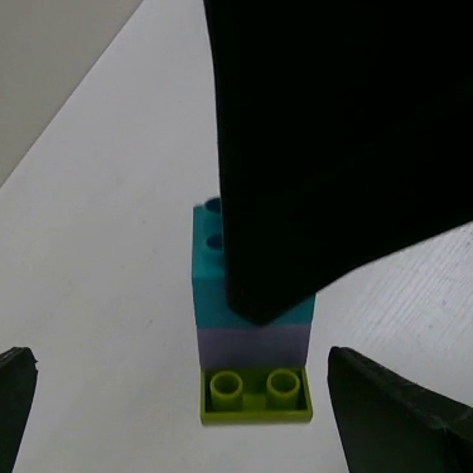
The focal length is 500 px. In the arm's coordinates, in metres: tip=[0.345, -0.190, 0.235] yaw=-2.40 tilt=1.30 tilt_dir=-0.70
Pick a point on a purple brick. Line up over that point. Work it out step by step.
Purple brick: pixel (275, 344)
Spot straight below the gripper: (326, 438)
Offset right in the picture: about 0.032 m (measured parallel to the ground, though from here the point appears left of the landing spot)
Offset up in the picture: about -0.001 m
Picture right, in the arm's axes = (cos(yaw), sin(yaw)) = (cos(-2.40), sin(-2.40)) = (-0.737, -0.675)
Picture up, in the arm's axes = (-sin(yaw), cos(yaw)) = (0.675, -0.737)
Move = offset right * picture right + offset up * picture up = 0.032 * (-0.737, -0.675) + (-0.001) * (0.675, -0.737) = (-0.024, -0.021) m
Target = tip + move = (0.345, -0.190) + (-0.024, -0.021) = (0.321, -0.211) m
Length of the move = sqrt((-0.024)^2 + (-0.021)^2) = 0.032 m
Lined up already (within 0.02 m)? 0.032 >= 0.02, so no
